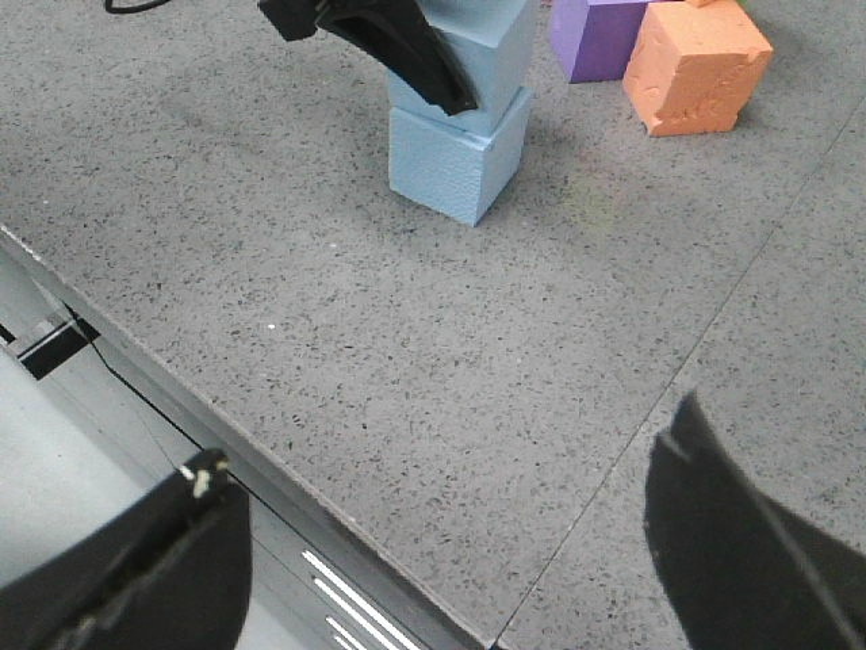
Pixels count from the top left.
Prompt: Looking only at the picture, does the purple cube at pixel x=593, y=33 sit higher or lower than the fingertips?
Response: higher

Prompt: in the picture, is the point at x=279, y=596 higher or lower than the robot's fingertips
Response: lower

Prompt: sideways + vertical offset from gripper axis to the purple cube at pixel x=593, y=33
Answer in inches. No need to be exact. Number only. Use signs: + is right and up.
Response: 4, 3

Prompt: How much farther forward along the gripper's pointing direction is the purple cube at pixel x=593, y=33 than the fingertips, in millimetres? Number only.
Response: 392

